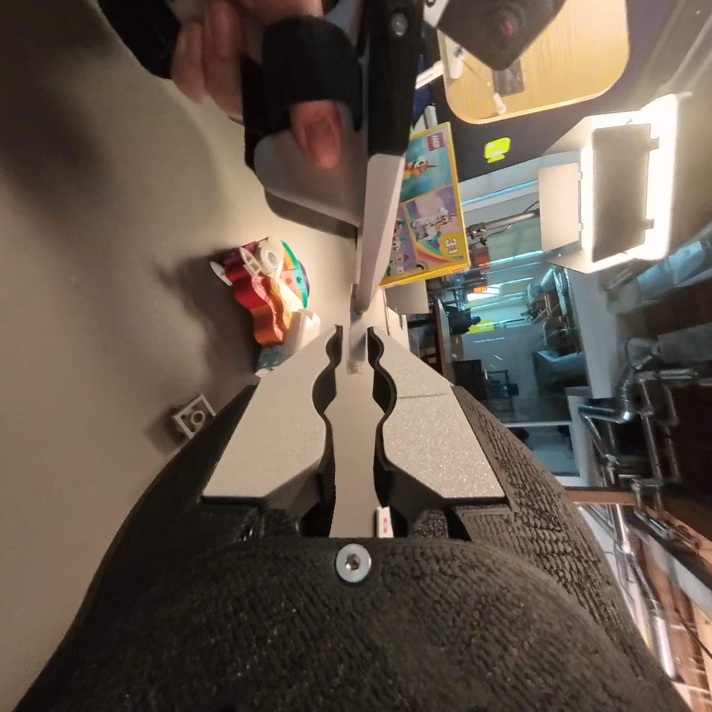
**nearer the camera? the point at (384, 188) or the point at (600, 335)**
point at (384, 188)

**nearer the camera? the point at (283, 375) or the point at (578, 22)**
point at (283, 375)

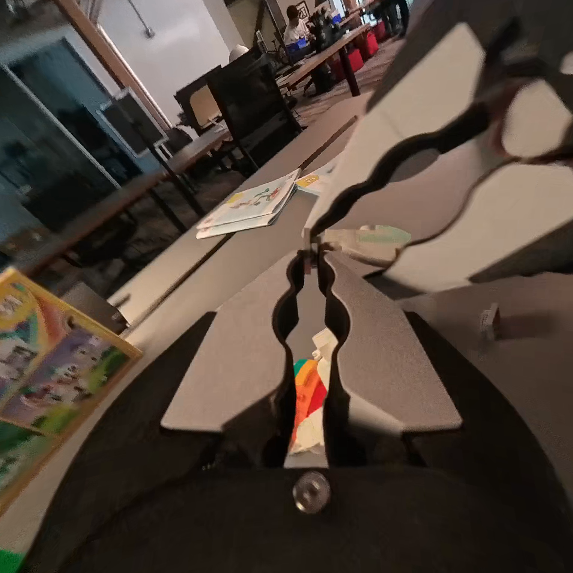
**nearer the camera? the point at (316, 2) or the point at (527, 77)**
point at (527, 77)

